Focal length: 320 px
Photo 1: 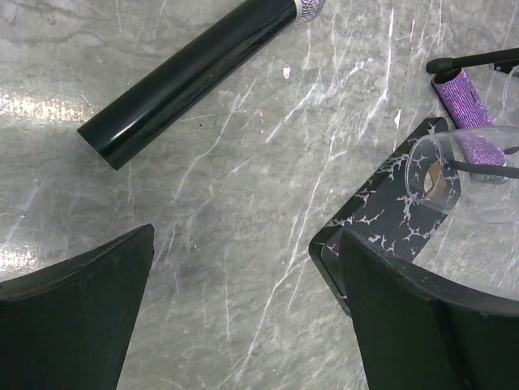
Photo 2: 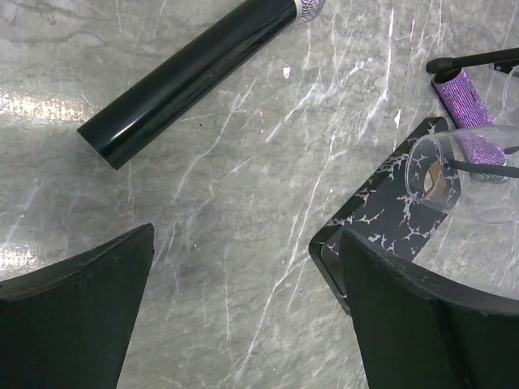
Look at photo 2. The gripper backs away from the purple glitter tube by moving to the left.
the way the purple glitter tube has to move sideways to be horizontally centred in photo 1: left.
